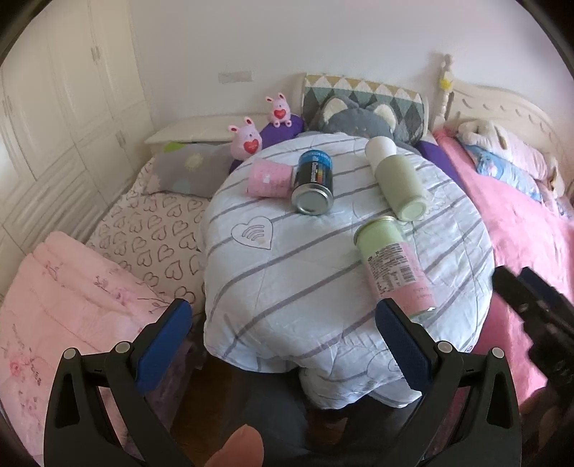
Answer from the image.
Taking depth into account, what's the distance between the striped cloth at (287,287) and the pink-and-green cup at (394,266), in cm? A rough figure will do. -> 13 cm
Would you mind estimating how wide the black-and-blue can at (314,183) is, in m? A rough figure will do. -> 0.06 m
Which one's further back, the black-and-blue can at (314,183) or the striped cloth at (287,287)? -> the black-and-blue can
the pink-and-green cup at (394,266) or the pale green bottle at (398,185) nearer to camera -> the pink-and-green cup
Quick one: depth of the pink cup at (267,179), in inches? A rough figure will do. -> 13 in
